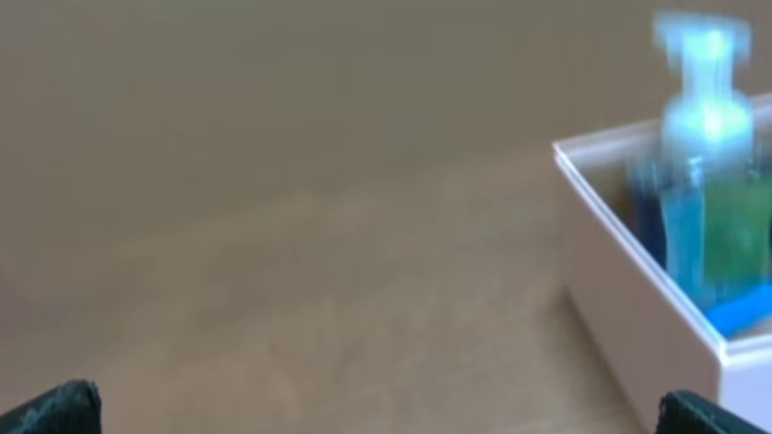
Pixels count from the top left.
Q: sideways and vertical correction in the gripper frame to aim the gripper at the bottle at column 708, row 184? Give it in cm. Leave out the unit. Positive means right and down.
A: [16.7, 4.3]
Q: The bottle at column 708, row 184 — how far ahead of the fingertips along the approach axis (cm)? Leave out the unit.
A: 19.5
